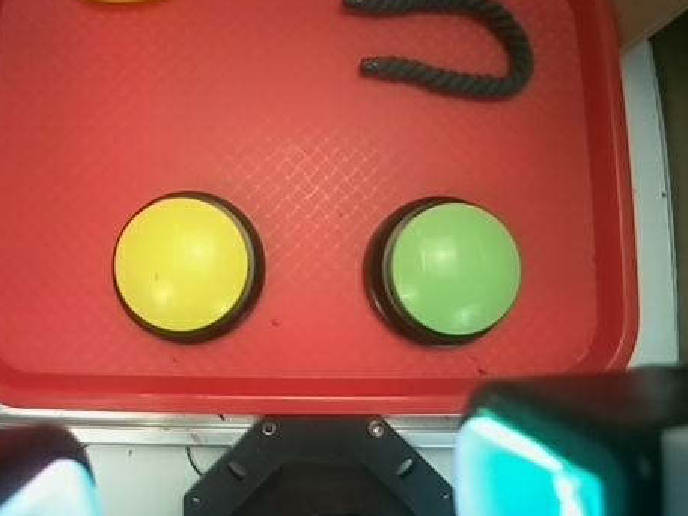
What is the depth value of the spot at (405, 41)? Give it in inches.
~12.6 in
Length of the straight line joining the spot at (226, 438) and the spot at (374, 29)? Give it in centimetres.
~26.6 cm
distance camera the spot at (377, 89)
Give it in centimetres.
~31.3 cm
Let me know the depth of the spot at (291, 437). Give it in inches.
~10.0 in
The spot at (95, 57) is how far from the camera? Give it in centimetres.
~29.0 cm
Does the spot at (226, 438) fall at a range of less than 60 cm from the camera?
yes
